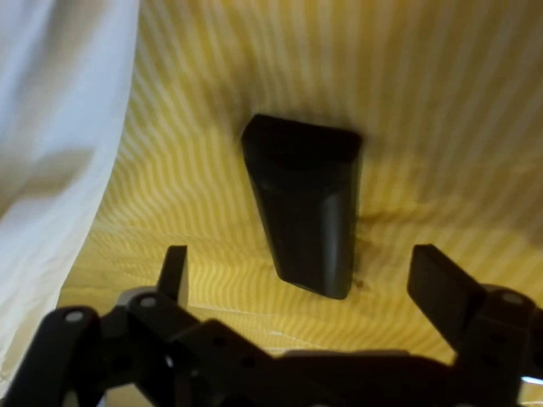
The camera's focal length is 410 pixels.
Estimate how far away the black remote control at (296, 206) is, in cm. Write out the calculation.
Real size ≈ 5.0 cm
Edges: (256, 203), (357, 211)
Apparent size = √((357 - 256)² + (211 - 203)²) = 101 px
Depth = focal length × real size / apparent size = 410 × 5.0 / 101 = 20.3 cm
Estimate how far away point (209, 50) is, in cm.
15.9
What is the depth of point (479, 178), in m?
0.165
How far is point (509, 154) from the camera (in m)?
0.151
